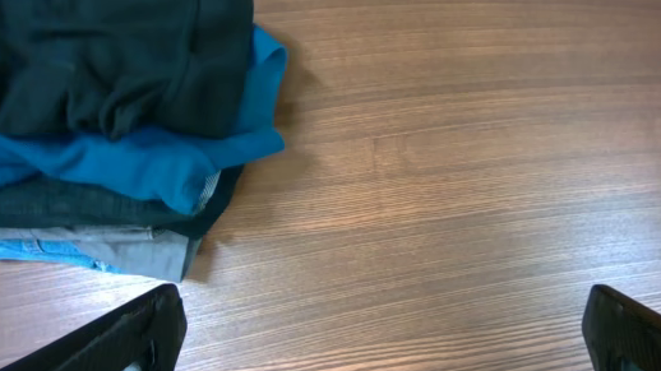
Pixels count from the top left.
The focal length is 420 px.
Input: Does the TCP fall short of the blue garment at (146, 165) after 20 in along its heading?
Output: no
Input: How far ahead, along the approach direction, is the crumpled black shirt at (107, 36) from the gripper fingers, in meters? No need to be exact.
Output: 0.24 m
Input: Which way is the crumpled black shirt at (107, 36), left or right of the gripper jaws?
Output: left
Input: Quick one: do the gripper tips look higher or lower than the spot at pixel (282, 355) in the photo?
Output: higher
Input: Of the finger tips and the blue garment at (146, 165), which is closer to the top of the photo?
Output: the blue garment at (146, 165)
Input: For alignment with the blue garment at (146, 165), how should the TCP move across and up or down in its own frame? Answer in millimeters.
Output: 181 mm to the left, then 67 mm down
